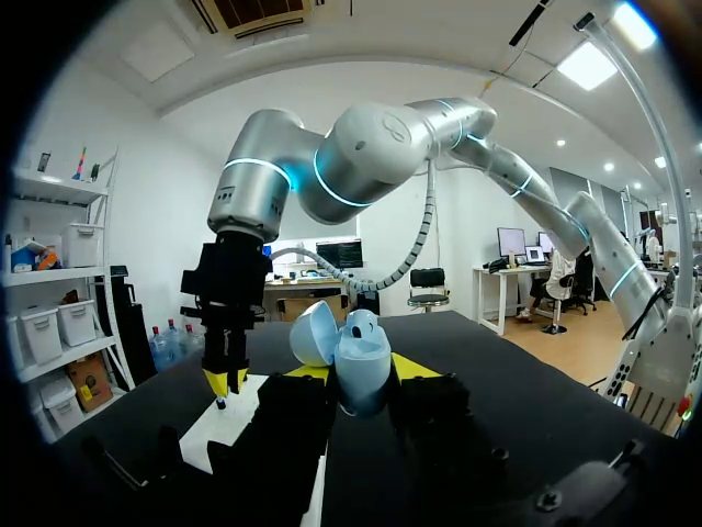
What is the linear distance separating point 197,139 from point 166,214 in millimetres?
1024

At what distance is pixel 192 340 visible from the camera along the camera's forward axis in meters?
1.428

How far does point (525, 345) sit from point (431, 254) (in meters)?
1.603

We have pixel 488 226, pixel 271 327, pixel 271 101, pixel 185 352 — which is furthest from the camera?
pixel 488 226

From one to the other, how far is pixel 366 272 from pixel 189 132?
9.172ft

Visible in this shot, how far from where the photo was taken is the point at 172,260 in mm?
1792

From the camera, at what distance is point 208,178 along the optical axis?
7.756 feet

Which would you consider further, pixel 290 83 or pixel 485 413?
pixel 290 83

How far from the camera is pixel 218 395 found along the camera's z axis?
0.199 meters

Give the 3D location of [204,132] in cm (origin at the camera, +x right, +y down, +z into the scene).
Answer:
(-178.9, -154.2, 183.2)

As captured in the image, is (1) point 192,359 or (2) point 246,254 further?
(1) point 192,359

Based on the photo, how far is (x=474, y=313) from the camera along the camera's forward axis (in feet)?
8.458

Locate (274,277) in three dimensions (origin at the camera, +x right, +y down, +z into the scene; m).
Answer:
(-1.047, 0.110, 2.641)

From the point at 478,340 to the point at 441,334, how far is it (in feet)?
0.308

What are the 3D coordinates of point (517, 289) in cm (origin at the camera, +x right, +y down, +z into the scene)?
(204.4, 28.0, 254.5)

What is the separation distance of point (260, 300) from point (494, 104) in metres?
2.701

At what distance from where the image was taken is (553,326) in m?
1.747

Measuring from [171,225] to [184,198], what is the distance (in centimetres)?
38.3

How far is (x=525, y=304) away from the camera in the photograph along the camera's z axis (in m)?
2.510

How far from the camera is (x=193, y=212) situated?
6.977 feet

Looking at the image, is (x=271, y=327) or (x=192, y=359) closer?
(x=192, y=359)

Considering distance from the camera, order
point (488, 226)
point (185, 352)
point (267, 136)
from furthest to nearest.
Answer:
point (488, 226) → point (185, 352) → point (267, 136)

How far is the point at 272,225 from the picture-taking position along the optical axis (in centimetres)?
24.5
